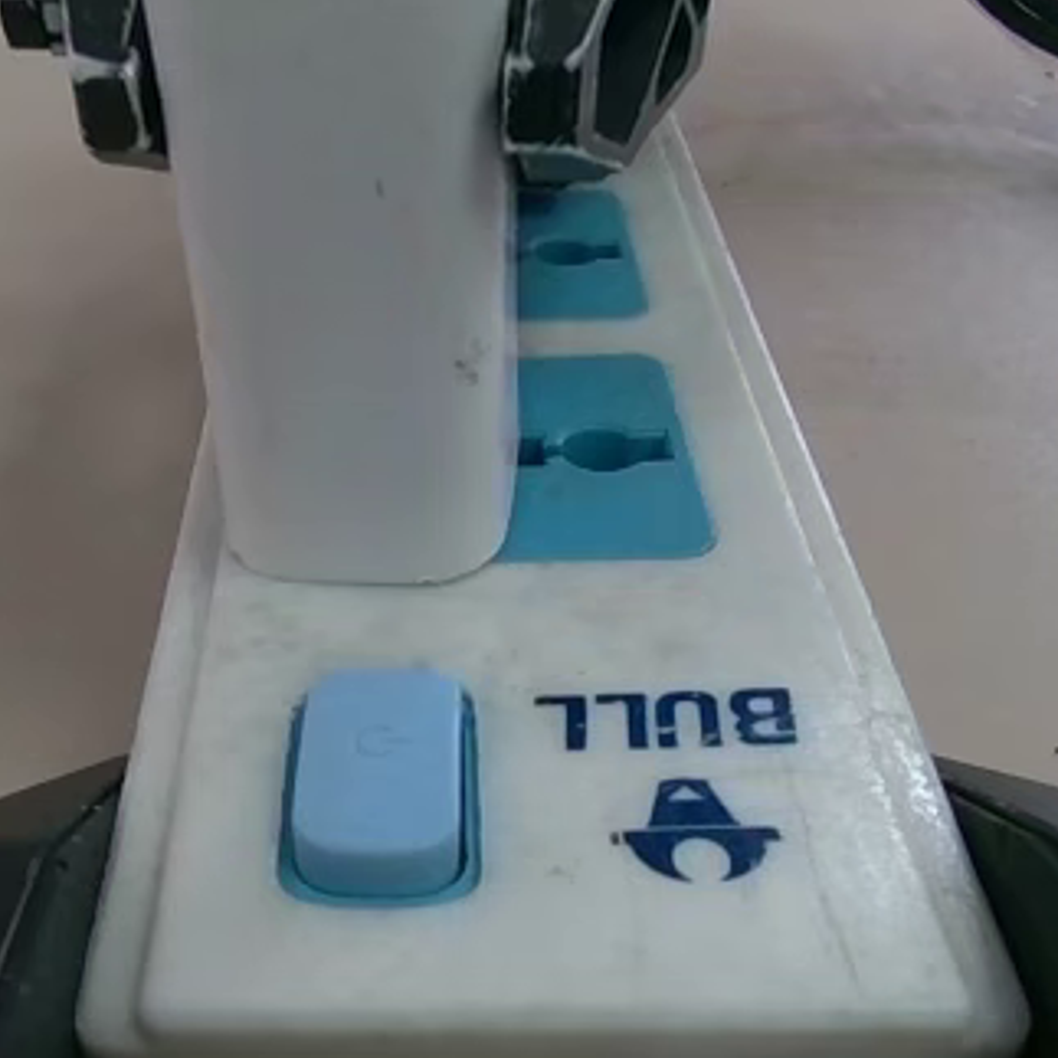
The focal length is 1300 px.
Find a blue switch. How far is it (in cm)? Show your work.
Pixel: (381, 797)
Edge pixels: (289, 786), (470, 786)
Apparent size = 470 - 289 = 181 px
Actual size ≈ 1.2 cm
Depth = focal length · actual size / apparent size = 1300 · 1.2 / 181 = 8.6 cm
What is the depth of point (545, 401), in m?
0.13
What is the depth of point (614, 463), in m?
0.12
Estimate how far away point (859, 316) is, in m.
0.20
